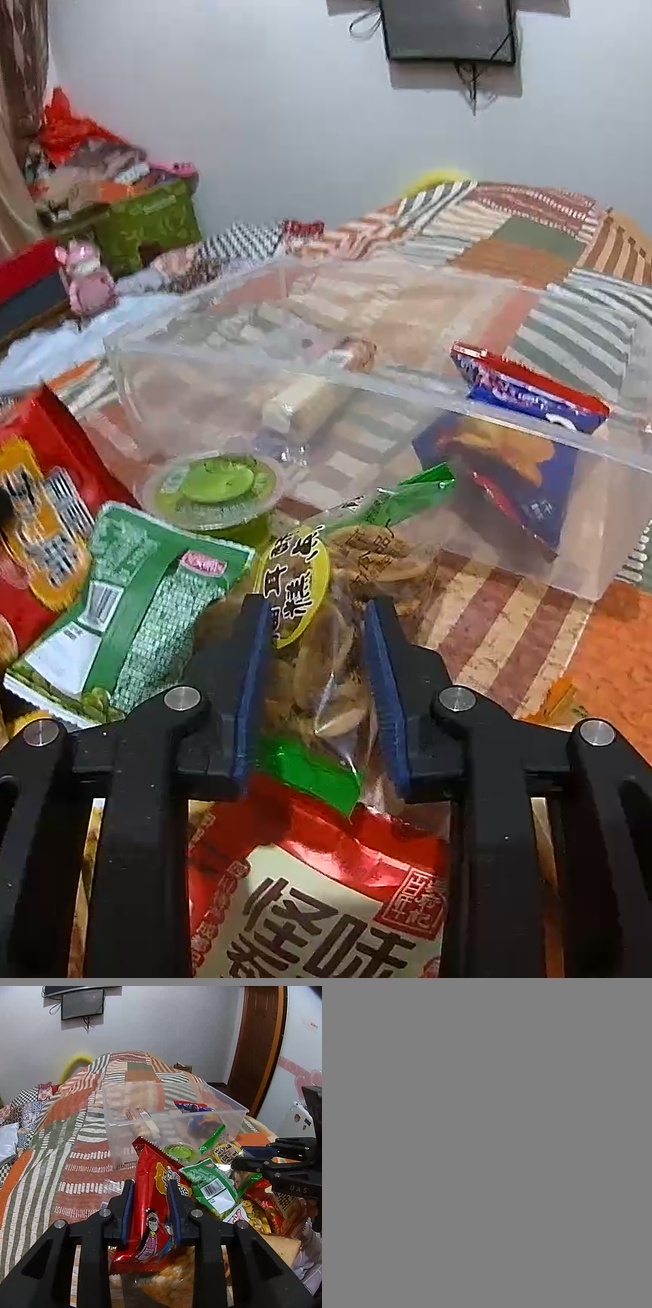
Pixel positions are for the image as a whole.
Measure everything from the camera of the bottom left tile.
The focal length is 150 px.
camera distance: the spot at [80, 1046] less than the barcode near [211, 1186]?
No.
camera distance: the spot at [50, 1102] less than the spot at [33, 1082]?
Yes.
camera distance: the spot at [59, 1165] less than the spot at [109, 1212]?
No.
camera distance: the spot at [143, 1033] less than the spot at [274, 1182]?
No.
